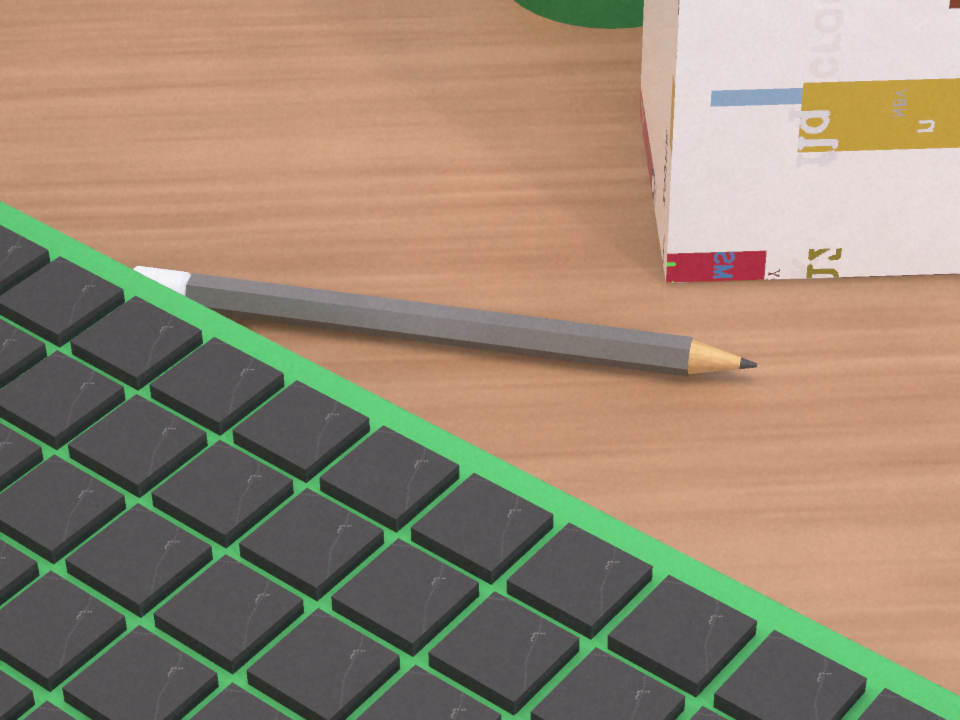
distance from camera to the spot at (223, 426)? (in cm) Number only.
38.8
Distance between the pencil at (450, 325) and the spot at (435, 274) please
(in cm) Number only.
2.4
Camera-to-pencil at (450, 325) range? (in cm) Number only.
42.4
